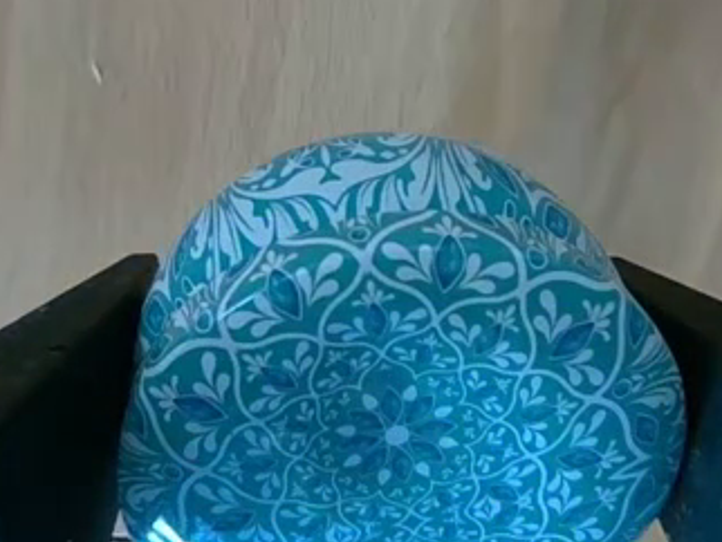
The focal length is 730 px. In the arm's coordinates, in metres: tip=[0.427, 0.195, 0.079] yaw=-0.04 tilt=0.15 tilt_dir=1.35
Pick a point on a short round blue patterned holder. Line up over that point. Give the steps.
Short round blue patterned holder: at (400, 357)
Going straight down, the gripper lands at: (378, 307)
Offset right in the image ≈ -0.001 m
Offset up in the image ≈ 0.008 m, after correcting for the viewing angle (in raw pixels, the point is below the landing spot)
Image right, in the arm's axes = (cos(yaw), sin(yaw)) = (cos(-0.04), sin(-0.04)) = (0.999, -0.040)
Image up, in the arm's axes = (-sin(yaw), cos(yaw)) = (0.040, 0.999)
Move = offset right × image right + offset up × image up = -0.001 × (0.999, -0.040) + 0.008 × (0.040, 0.999) = (-0.001, 0.008) m
Goal = tip + move = (0.427, 0.195) + (-0.001, 0.008) = (0.426, 0.203) m
Length of the move = √((-0.001)² + 0.008²) = 0.008 m
Lined up already (within 0.02 m)? 0.008 < 0.02, so yes
